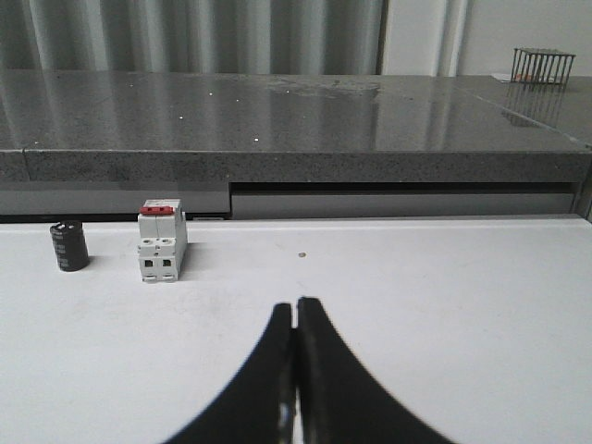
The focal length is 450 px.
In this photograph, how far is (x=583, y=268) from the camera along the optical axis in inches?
19.85

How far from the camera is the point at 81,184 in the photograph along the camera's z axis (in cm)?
55.2

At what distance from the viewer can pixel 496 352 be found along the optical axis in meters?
0.380

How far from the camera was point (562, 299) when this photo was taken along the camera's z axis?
45.1 centimetres

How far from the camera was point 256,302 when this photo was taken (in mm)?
433

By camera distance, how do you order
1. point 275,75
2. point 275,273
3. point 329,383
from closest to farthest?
point 329,383, point 275,273, point 275,75

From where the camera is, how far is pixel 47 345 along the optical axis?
14.82 inches

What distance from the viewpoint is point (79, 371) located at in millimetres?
351

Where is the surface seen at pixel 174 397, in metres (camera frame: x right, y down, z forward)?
(-0.085, 0.134, 0.331)

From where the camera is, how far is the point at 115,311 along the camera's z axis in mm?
417

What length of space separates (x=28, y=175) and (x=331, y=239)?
0.363 m

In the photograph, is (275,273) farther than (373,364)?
Yes

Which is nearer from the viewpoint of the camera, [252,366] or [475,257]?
[252,366]

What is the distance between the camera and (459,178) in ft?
1.871

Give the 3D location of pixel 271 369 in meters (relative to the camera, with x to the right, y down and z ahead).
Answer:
(-0.004, 0.028, 0.081)

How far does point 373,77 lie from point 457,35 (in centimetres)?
22.2

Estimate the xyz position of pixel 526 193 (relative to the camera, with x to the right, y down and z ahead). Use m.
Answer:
(0.311, -0.023, 0.611)

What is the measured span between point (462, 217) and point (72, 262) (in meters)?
0.475

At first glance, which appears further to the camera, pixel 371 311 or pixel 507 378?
pixel 371 311

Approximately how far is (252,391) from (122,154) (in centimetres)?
50.2

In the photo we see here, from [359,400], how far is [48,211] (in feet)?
1.949

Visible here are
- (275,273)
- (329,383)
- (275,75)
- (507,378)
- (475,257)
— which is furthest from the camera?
(275,75)

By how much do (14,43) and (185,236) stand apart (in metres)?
0.836
